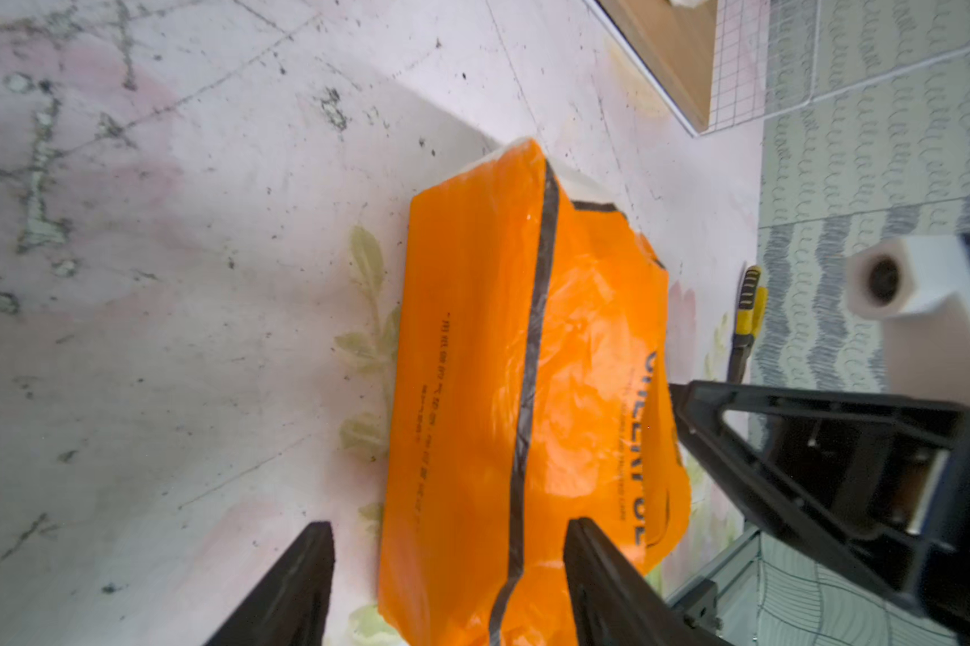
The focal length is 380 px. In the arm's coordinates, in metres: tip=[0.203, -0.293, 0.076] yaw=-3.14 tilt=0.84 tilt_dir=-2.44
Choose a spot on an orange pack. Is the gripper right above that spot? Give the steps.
Orange pack: at (534, 434)
Spot straight below the gripper: (341, 473)
Offset right in the image ≈ 0.025 m
Offset up in the image ≈ 0.022 m
Image right, in the arm's axes = (cos(yaw), sin(yaw)) = (cos(-3.14), sin(-3.14)) = (-1.000, -0.002)
Image up, in the arm's axes = (-sin(yaw), cos(yaw)) = (0.002, -1.000)
Move = offset right * image right + offset up * image up = 0.025 * (-1.000, -0.002) + 0.022 * (0.002, -1.000) = (-0.025, -0.022) m
New position = tip + move = (0.203, -0.293) + (-0.025, -0.022) = (0.178, -0.315) m
Length of the move = sqrt((-0.025)^2 + (-0.022)^2) = 0.033 m
Lined up (within 0.02 m)? 0.033 >= 0.02, so no
